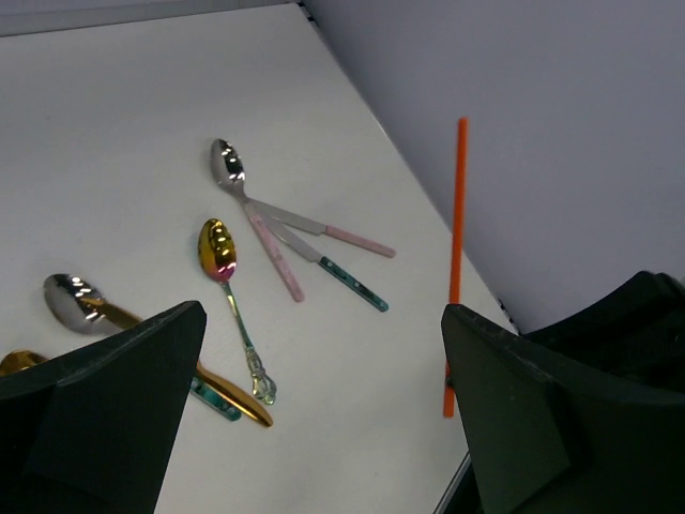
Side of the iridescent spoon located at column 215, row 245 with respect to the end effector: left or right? Left.
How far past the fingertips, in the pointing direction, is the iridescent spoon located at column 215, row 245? ~206 mm.
